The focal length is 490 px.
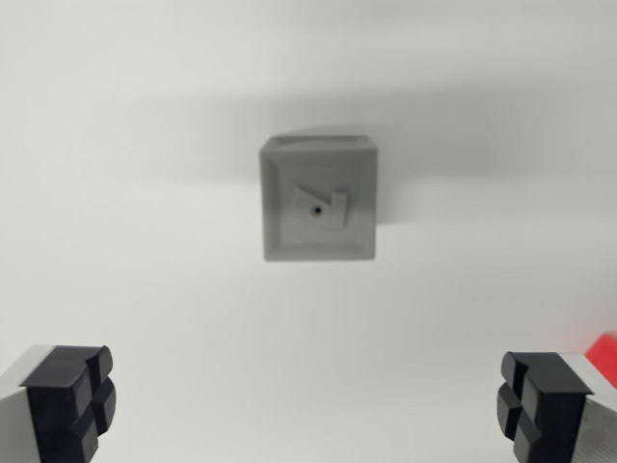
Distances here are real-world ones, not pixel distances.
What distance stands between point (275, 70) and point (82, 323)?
195mm

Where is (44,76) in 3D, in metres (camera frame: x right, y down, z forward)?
(-0.145, -0.084, 0.265)

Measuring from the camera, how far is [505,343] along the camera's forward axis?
12.10 inches

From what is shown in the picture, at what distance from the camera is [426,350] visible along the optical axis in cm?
31.0

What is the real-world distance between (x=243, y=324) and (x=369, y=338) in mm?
80

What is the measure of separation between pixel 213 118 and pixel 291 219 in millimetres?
82

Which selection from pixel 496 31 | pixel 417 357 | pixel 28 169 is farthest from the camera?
pixel 417 357

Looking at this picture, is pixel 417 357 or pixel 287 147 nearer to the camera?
pixel 287 147

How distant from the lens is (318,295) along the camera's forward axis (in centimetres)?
30.0

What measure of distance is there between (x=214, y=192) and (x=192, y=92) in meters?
0.056

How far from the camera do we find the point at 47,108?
0.884ft

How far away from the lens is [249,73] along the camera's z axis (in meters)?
0.263

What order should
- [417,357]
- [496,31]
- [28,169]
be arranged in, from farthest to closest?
[417,357] → [28,169] → [496,31]

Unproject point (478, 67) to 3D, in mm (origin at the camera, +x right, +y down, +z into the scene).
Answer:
(87, -88, 260)

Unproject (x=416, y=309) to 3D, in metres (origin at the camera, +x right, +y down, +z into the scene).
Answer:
(0.063, 0.047, 0.301)

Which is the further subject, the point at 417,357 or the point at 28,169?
the point at 417,357

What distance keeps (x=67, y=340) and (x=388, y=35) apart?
0.868 ft

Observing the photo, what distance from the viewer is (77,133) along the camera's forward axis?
0.273 m

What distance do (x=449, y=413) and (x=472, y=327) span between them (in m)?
0.063

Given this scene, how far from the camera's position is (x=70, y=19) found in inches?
10.09

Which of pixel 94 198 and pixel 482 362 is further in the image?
pixel 482 362

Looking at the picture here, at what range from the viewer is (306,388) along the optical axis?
0.319 m

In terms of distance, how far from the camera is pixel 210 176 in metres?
0.279
